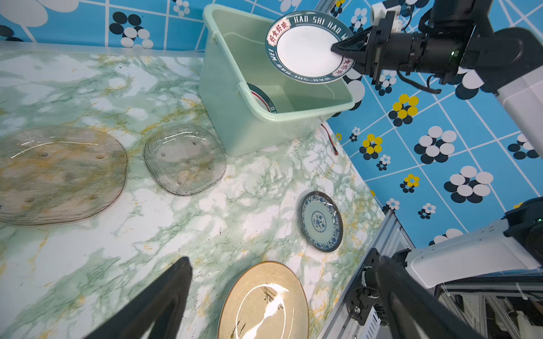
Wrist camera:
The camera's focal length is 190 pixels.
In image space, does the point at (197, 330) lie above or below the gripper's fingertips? below
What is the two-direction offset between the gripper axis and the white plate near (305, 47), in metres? 0.051 right, then 0.104 up
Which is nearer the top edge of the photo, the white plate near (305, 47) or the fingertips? the white plate near (305, 47)
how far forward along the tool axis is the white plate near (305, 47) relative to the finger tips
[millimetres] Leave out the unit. 379
